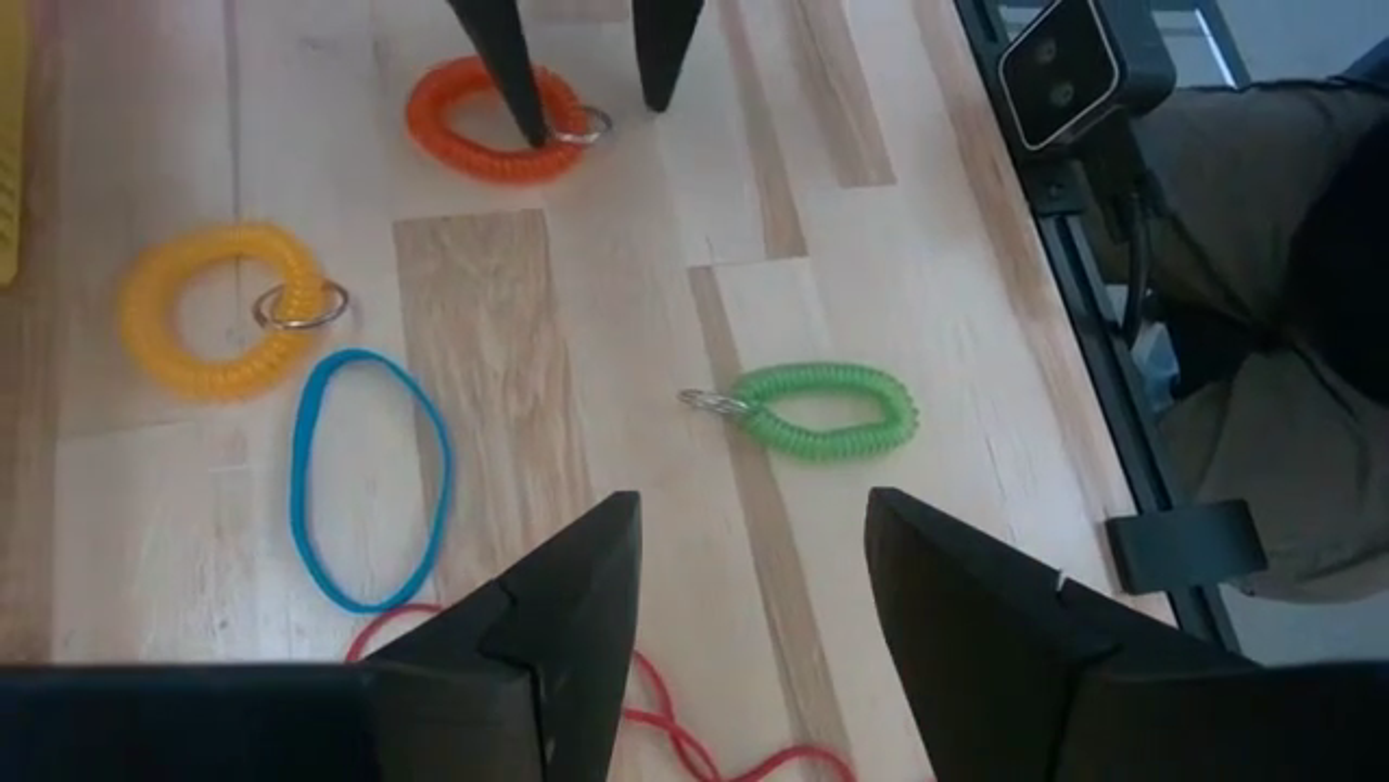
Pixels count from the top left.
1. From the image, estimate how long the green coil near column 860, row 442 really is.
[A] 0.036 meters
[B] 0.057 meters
B
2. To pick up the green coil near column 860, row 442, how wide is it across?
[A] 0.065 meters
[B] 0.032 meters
B
